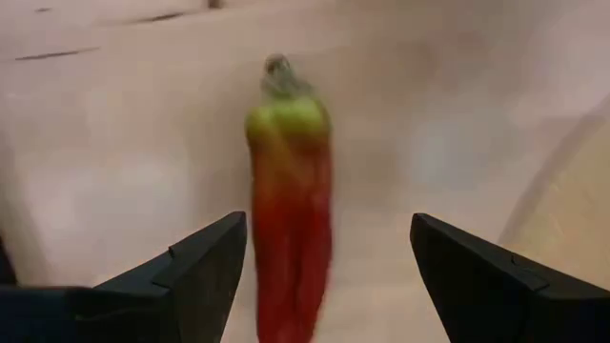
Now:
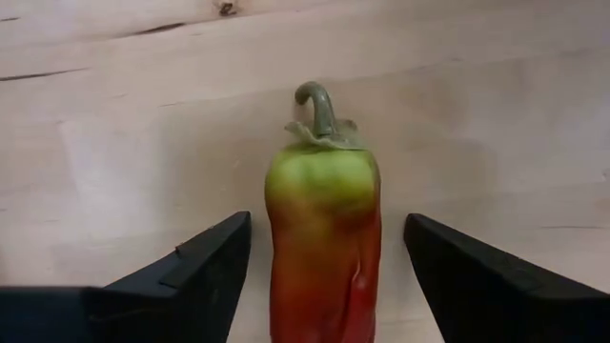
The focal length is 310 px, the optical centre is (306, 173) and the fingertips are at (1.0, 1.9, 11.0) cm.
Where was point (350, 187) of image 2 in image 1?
[306, 121]
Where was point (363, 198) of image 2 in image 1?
[317, 130]
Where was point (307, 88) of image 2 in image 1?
[275, 59]
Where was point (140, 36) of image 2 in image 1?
[146, 23]
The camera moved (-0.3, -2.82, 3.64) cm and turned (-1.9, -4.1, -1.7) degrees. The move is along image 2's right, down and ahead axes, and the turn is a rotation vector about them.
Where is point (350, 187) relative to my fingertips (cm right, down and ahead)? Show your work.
Match in image 1: (306, 121)
Lens distortion: small
Corrected for the turn = (306, 121) rotated by (1.9, 4.1, 1.7) degrees = (330, 111)
Shift in y = 111 - 187 = -76 px
Pixels from centre = 111 - 173 = -62 px
Depth = (focal length × move down - pixels from centre × move ahead) / shift = (310 × (-2.82) - (-62) × 3.64) / (-76) = (-874.2 - (-225.68)) / (-76) = -648.52 / (-76) = 8.5 cm
Right of the camera = (x - centre x) × depth / focal length = (350 - 306) × 8.5 / 310 = 1.2 cm
Down from the camera = (y - centre y) × depth / focal length = (187 - 173) × 8.5 / 310 = 0.4 cm
Offset = (right, down, depth) - fingertips = (1.2, 0.4, 8.5) - (1.0, 1.9, 11.0) = (0.2, -1.5, -2.5) cm
Between the fingers? no
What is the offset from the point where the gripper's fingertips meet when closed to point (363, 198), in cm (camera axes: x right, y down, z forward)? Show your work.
Match in image 1: (317, 130)
Lens distortion: small
Corrected for the turn = (317, 130) rotated by (1.9, 4.1, 1.7) degrees = (341, 120)
Shift in y = 120 - 198 = -78 px
Pixels from centre = 120 - 173 = -53 px
Depth = (focal length × move down - pixels from centre × move ahead) / shift = (310 × (-2.82) - (-53) × 3.64) / (-78) = (-874.2 - (-192.92)) / (-78) = -681.28 / (-78) = 8.7 cm
Right of the camera = (x - centre x) × depth / focal length = (363 - 306) × 8.7 / 310 = 1.6 cm
Down from the camera = (y - centre y) × depth / focal length = (198 - 173) × 8.7 / 310 = 0.7 cm
Offset = (right, down, depth) - fingertips = (1.6, 0.7, 8.7) - (1.0, 1.9, 11.0) = (0.6, -1.2, -2.3) cm
Between the fingers? no
